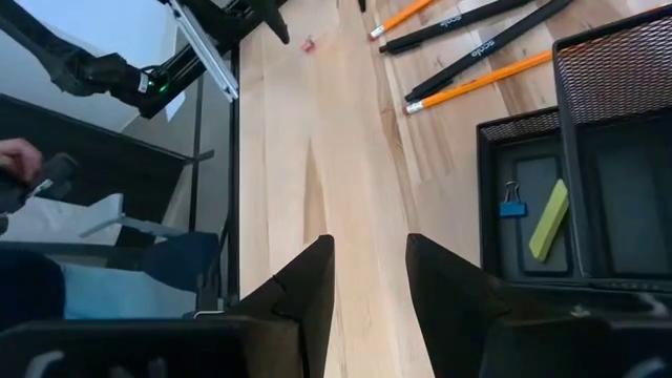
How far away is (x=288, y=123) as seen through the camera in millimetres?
409

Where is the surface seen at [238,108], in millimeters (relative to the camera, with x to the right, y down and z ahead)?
(-148, -116, 485)

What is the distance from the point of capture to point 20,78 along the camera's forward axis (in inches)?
86.58

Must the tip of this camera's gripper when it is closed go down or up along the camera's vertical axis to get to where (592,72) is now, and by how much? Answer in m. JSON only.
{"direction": "up", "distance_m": 0.076}

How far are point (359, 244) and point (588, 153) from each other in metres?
0.182

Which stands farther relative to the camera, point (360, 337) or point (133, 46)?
point (133, 46)

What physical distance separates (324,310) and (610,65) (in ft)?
0.581

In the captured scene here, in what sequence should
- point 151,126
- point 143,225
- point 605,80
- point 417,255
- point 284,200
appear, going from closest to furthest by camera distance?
point 417,255 < point 605,80 < point 284,200 < point 143,225 < point 151,126

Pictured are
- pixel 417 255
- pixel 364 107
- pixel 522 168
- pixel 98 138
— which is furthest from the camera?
pixel 98 138

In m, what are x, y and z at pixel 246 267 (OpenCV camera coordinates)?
(-0.110, 0.088, 0.389)

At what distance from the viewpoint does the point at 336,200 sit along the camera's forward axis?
33.4 centimetres

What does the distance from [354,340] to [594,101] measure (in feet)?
0.787

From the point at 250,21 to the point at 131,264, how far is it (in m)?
1.235

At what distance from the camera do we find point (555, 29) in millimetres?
248

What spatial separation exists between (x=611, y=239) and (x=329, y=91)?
286mm

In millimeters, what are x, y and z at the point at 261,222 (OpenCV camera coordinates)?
(-93, 37, 392)

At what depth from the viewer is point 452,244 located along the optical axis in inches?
10.05

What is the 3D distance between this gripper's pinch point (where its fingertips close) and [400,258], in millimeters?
177

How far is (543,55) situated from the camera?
246 millimetres

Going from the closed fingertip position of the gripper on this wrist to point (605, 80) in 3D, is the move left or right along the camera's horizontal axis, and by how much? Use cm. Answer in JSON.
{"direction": "right", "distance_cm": 12.3}

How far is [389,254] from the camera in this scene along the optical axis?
0.284 m

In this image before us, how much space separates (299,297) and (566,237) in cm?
20.9

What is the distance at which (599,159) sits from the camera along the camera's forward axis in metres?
0.211

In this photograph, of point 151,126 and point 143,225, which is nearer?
point 143,225

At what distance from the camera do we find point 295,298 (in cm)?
6.4

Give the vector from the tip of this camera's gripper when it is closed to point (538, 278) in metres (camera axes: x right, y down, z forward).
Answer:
(0.112, 0.037, 0.103)
